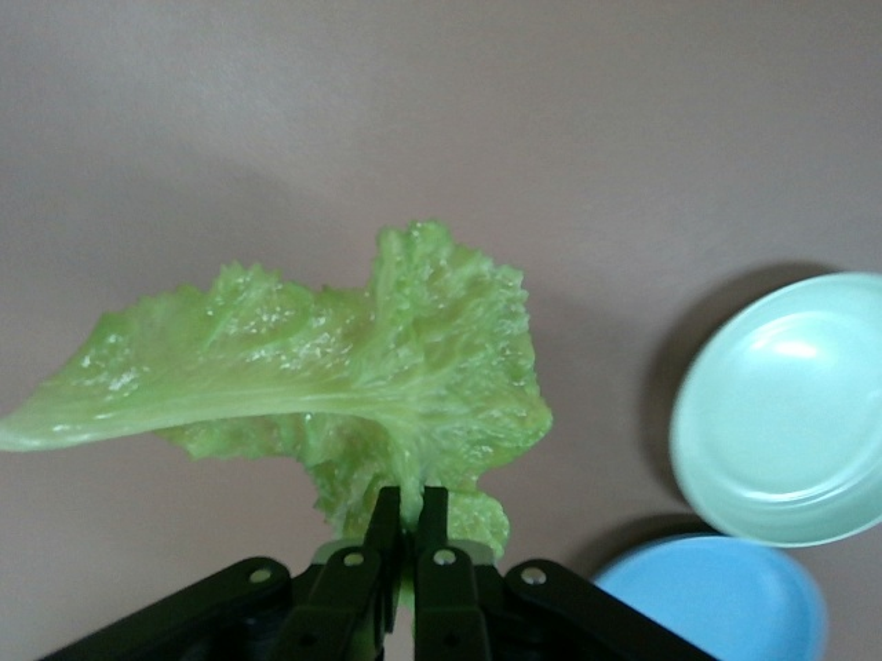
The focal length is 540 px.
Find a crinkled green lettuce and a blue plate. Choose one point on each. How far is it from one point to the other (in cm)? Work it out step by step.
Crinkled green lettuce: at (400, 379), depth ≈ 14.4 cm
Blue plate: at (736, 598), depth ≈ 41.3 cm
Difference in the image plane ≈ 30.8 cm
Depth difference = 41.3 − 14.4 = 26.9 cm
Total distance = √(difference in the image plane² + depth difference²) = √(30.8² + 26.9²) = 40.9 cm
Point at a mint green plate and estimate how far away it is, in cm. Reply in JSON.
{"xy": [776, 426], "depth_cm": 37.6}
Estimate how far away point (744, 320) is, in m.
0.34
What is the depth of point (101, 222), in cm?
33.3
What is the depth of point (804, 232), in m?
0.35
